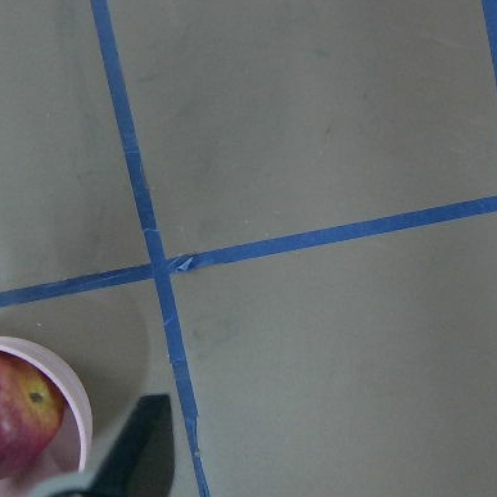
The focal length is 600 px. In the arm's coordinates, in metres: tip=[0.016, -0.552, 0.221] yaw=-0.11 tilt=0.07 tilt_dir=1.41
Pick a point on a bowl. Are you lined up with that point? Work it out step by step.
Bowl: pixel (64, 455)
Going straight down, the gripper lands at: (327, 271)
Error right in the image ≈ -0.167 m
Error up in the image ≈ -0.112 m
Image right, in the arm's axes = (cos(yaw), sin(yaw)) = (cos(-0.11), sin(-0.11)) = (0.994, -0.110)
Image up, in the arm's axes = (-sin(yaw), cos(yaw)) = (0.110, 0.994)
Move = error right × image right + error up × image up = -0.167 × (0.994, -0.110) + (-0.112) × (0.110, 0.994) = (-0.178, -0.093) m
New position = tip + move = (0.016, -0.552) + (-0.178, -0.093) = (-0.162, -0.645) m
Distance to move = √((-0.178)² + (-0.093)²) = 0.201 m
Lined up (within 0.02 m)? 0.201 ≥ 0.02, so no
